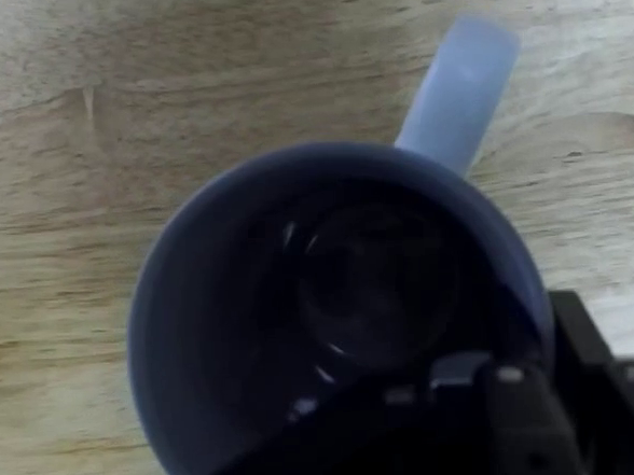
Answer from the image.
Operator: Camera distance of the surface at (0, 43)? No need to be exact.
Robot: ~33 cm
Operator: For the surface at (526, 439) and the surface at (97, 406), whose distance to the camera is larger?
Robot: The surface at (97, 406)
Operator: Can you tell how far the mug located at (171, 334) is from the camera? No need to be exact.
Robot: ~17 cm
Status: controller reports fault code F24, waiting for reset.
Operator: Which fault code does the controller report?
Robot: F24
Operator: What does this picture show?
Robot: A close view from above of a bluish-grey mug with a handle, with dark gripper parts at the lower right.
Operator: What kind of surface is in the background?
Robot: It is a light brown wooden surface with visible grain.
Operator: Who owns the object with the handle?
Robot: Can't tell from the photo.
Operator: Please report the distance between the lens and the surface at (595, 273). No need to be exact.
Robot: ~29 cm
